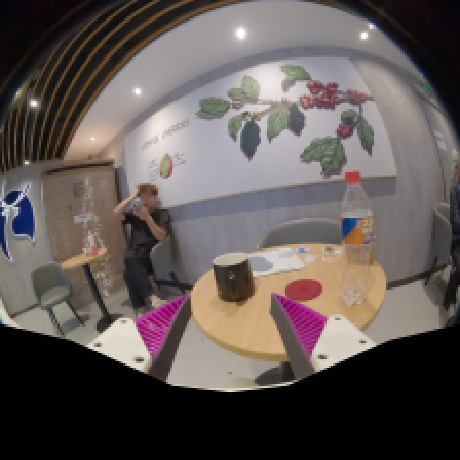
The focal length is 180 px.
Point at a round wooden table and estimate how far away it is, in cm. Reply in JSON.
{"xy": [257, 325], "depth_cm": 29.4}
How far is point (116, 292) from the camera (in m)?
2.165
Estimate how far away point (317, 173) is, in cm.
121.2
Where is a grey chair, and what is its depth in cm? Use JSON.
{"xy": [307, 233], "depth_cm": 127.6}
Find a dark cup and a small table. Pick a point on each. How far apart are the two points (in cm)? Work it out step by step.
Dark cup: at (233, 276), depth ≈ 38.0 cm
Small table: at (87, 261), depth ≈ 112.5 cm
Offset across the image ≈ 121.8 cm
Depth offset = 112.5 - 38.0 = 74.5 cm
Distance = sqrt(offset across the image^2 + depth offset^2) = sqrt(121.8^2 + 74.5^2) = 142.8 cm
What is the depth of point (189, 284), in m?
2.185
